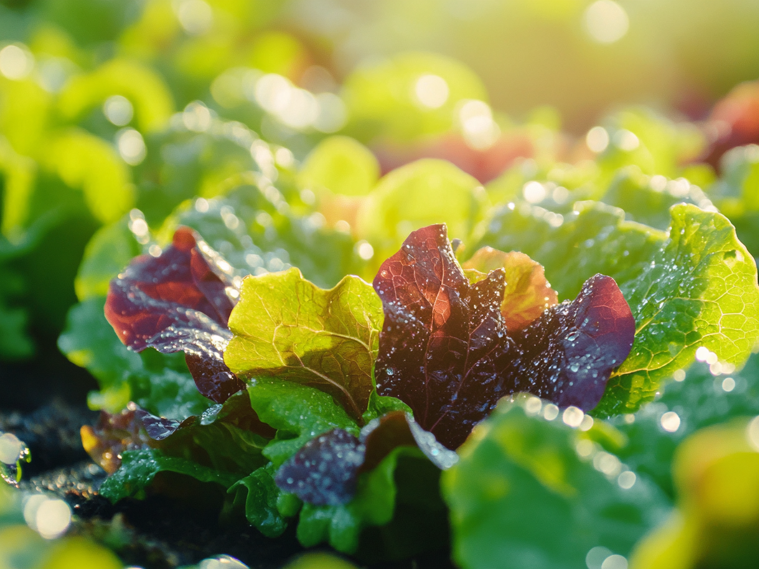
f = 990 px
* **grip width for the red lettuce leaf located at (478, 345):** 89 mm
* **measured depth of the red lettuce leaf located at (478, 345):** 367 mm
* **3D dist the lettuce leaf located at (652, 281) to the red lettuce leaf located at (478, 345):** 72 mm
